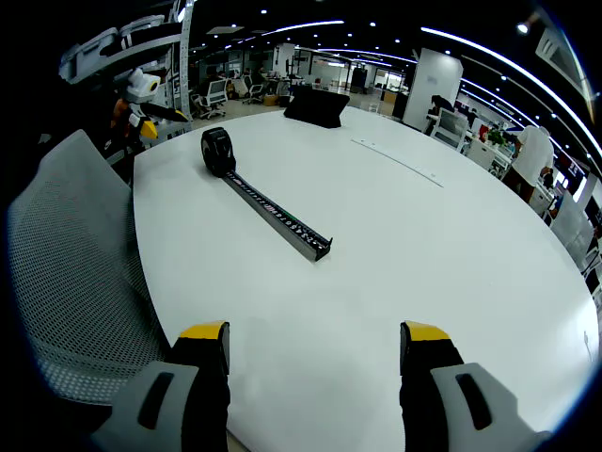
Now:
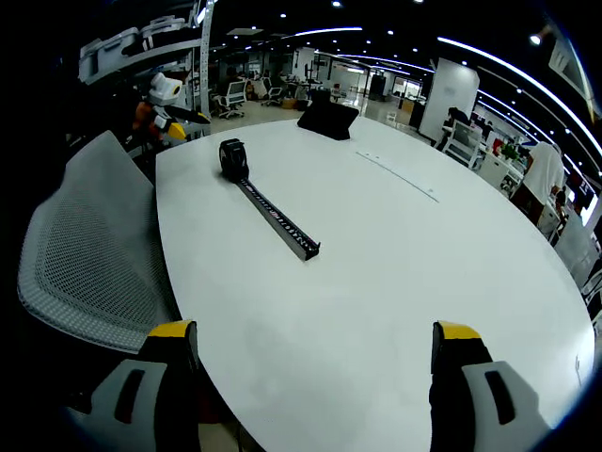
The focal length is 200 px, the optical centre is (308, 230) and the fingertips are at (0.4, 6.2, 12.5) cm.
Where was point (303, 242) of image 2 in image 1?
[310, 239]
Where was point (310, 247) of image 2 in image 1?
[320, 244]
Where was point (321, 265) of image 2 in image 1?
[333, 264]
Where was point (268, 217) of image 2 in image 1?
[262, 212]
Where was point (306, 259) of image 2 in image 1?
[316, 259]
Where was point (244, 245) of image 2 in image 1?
[236, 247]
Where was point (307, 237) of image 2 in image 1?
[314, 233]
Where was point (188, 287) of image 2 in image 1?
[172, 295]
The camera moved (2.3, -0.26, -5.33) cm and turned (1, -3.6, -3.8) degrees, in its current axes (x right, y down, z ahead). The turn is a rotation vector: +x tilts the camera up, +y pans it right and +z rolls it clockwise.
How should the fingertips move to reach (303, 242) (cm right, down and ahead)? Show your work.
Match in image 1: (310, 239)
Lens distortion: small
Corrected for the turn = (310, 239) rotated by (-1, 3.6, 3.8) degrees = (322, 243)
Disparity in x = 322 - 303 = 19 px
Pixels from centre = 322 - 308 = 14 px
Depth = (focal length · move right - pixels from centre · move ahead) / disparity = (200 · 2.3 - 14 · (-5.33)) / 19 = (460 - (-74.62)) / 19 = 534.62 / 19 = 28.1 cm
Right of the camera = (x - centre x) · depth / focal length = (303 - 308) · 28.1 / 200 = -0.7 cm
Down from the camera = (y - centre y) · depth / focal length = (242 - 230) · 28.1 / 200 = 1.7 cm
From the fingertips = (right, down, depth) - fingertips = (-0.7, 1.7, 28.1) - (0.4, 6.2, 12.5) = (-1.1, -4.5, 15.6) cm
If I closed now, would that point be between the fingertips? no
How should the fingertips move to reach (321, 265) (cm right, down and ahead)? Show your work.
Match in image 1: (333, 264)
Lens distortion: small
Corrected for the turn = (333, 264) rotated by (-1, 3.6, 3.8) degrees = (344, 270)
Disparity in x = 344 - 321 = 23 px
Pixels from centre = 344 - 308 = 36 px
Depth = (focal length · move right - pixels from centre · move ahead) / disparity = (200 · 2.3 - 36 · (-5.33)) / 23 = (460 - (-191.88)) / 23 = 651.88 / 23 = 28.3 cm
Right of the camera = (x - centre x) · depth / focal length = (321 - 308) · 28.3 / 200 = 1.8 cm
Down from the camera = (y - centre y) · depth / focal length = (265 - 230) · 28.3 / 200 = 5.0 cm
From the fingertips = (right, down, depth) - fingertips = (1.8, 5.0, 28.3) - (0.4, 6.2, 12.5) = (1.4, -1.2, 15.8) cm
If I closed now, would that point be between the fingertips? no
